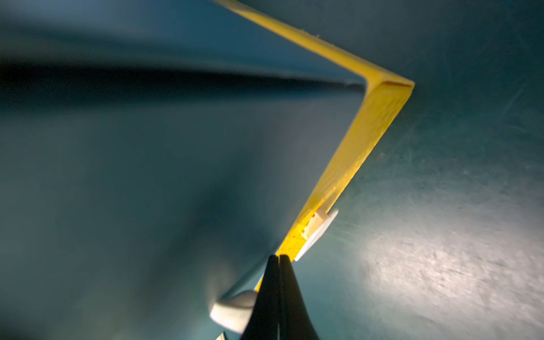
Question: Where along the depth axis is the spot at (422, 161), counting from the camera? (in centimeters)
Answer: 11.1 centimeters

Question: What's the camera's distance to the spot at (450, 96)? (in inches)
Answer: 3.8 inches

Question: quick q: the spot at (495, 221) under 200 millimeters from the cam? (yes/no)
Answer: yes

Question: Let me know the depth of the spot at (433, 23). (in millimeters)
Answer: 96 millimeters

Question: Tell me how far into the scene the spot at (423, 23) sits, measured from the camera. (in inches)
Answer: 3.9 inches

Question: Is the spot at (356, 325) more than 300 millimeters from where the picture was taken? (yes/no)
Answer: no

